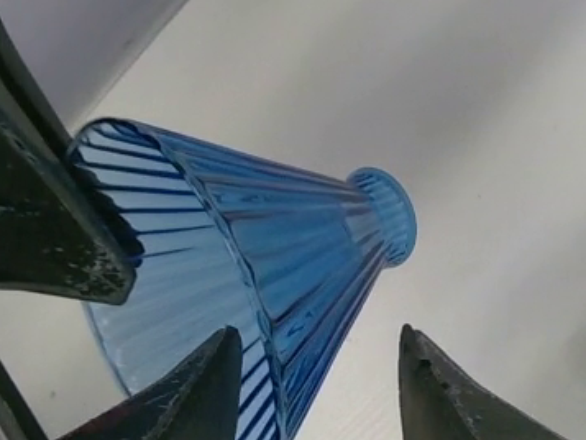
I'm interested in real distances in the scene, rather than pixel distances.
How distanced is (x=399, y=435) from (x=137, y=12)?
0.42 meters

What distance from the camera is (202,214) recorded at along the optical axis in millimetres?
180

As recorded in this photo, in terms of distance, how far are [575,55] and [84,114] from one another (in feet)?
1.26

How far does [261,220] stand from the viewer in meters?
0.14

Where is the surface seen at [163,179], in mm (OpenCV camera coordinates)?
(-34, -10, 173)

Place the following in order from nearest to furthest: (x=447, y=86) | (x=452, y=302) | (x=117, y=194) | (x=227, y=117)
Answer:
(x=117, y=194)
(x=452, y=302)
(x=447, y=86)
(x=227, y=117)

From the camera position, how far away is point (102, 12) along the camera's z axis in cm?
57.8

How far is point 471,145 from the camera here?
1.334ft

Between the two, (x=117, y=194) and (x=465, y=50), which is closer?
(x=117, y=194)

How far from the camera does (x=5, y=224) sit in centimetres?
16.4

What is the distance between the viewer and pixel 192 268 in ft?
0.61

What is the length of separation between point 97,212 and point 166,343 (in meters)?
0.04

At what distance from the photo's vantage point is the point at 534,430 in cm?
8.5

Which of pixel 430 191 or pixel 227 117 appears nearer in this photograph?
pixel 430 191

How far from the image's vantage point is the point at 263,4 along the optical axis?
50.3 cm

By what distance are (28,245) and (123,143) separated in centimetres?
3.7

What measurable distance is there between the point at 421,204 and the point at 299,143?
10.1 centimetres

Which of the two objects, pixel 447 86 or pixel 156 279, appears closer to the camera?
pixel 156 279

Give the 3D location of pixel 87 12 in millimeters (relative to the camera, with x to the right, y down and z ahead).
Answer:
(-175, -177, 571)

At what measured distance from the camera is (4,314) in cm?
52.9

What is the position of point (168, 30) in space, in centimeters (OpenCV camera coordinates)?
(-10.0, -15.2, 53.5)

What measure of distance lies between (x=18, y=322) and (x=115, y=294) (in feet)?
1.25

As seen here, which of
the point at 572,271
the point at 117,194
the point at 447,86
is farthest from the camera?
the point at 447,86
